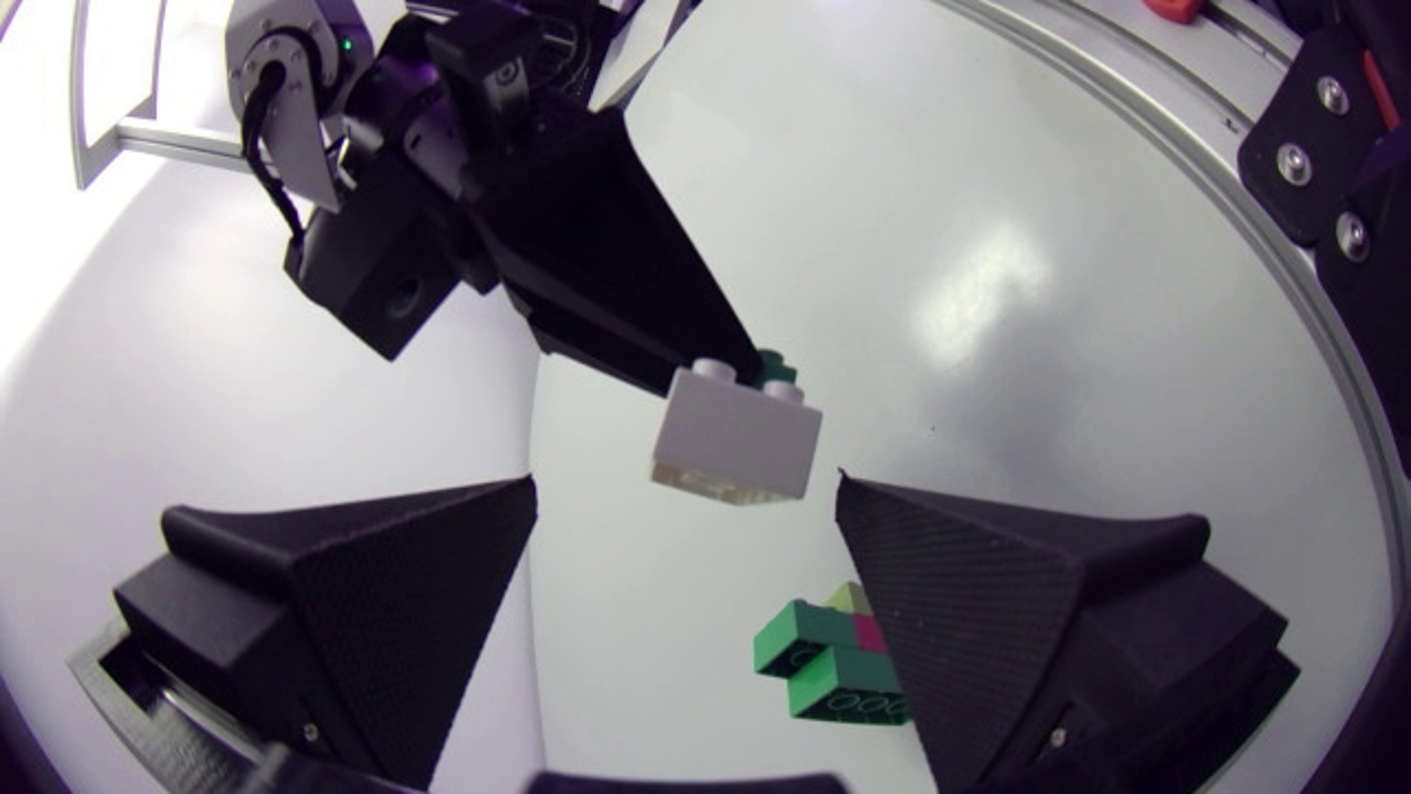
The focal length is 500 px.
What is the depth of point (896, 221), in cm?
25.3
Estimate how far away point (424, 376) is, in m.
0.87
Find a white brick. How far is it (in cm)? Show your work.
Pixel: (739, 437)
Edge pixels: (664, 415), (812, 458)
Apparent size = sqrt((812 - 664)**2 + (458 - 415)**2) = 154 px
True size ~ 3.0 cm
Distance = focal length * true size / apparent size = 500 * 3.0 / 154 = 9.7 cm
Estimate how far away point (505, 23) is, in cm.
8.6
